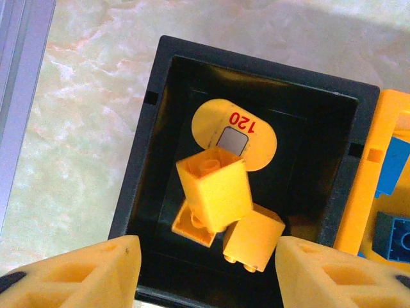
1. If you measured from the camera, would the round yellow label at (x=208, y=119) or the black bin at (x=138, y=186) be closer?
The black bin.
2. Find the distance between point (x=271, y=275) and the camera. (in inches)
7.9in.
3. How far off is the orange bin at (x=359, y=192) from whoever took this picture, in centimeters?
13.0cm.
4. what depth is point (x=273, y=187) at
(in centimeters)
20.8cm.
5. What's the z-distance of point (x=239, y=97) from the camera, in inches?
7.5in.
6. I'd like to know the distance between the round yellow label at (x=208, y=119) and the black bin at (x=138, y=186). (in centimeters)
7.0cm.
